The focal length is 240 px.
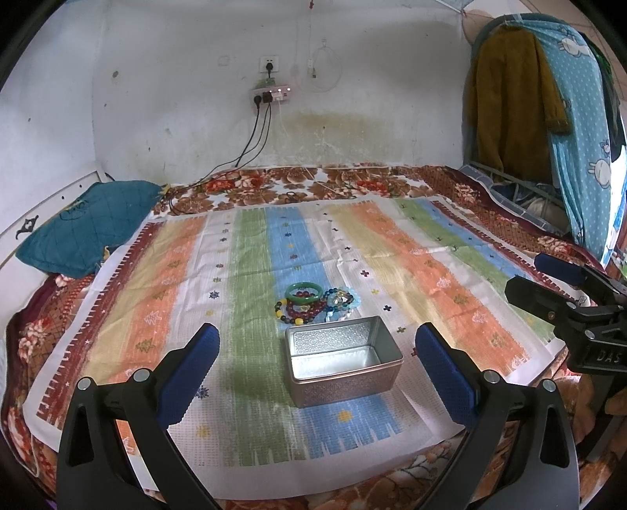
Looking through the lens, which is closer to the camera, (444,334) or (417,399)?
(417,399)

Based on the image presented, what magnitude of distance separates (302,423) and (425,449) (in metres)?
0.161

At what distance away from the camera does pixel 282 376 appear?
0.319 metres

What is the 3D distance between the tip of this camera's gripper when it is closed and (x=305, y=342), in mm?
226

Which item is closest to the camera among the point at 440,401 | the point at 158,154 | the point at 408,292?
the point at 440,401

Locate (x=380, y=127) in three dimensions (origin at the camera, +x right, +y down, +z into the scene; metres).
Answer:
(0.325, -0.681, 1.089)

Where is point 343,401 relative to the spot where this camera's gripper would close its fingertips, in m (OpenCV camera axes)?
(0.035, 0.158, 0.155)

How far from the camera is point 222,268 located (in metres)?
0.552

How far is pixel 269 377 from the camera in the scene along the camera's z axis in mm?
315

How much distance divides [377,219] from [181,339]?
2.279ft

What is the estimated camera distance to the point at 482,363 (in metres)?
0.313

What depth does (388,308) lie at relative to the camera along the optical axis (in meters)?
0.440

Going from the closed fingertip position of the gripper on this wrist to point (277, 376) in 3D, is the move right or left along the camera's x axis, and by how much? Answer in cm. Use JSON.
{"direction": "left", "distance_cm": 5.8}

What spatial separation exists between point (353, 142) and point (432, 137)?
496mm

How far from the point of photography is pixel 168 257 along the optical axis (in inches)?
22.78

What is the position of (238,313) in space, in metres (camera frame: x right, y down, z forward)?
(-0.148, 0.102, 0.427)

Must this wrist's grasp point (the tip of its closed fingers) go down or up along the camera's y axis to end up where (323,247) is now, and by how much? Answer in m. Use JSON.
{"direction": "up", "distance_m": 0.066}

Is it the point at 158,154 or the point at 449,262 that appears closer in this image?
the point at 449,262

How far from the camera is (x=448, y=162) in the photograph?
125.7 cm

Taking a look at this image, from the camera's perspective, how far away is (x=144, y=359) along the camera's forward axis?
30.4 cm

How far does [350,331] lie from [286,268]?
0.262 metres

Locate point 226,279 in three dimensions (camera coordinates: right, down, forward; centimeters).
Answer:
(-20.6, 4.7, 51.6)

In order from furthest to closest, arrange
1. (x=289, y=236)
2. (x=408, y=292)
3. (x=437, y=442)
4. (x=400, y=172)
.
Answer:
1. (x=400, y=172)
2. (x=289, y=236)
3. (x=408, y=292)
4. (x=437, y=442)

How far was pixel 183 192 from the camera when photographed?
94.8cm

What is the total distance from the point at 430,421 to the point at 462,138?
1.558 metres

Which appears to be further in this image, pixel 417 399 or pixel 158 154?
pixel 158 154

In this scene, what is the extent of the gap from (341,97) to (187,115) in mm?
737
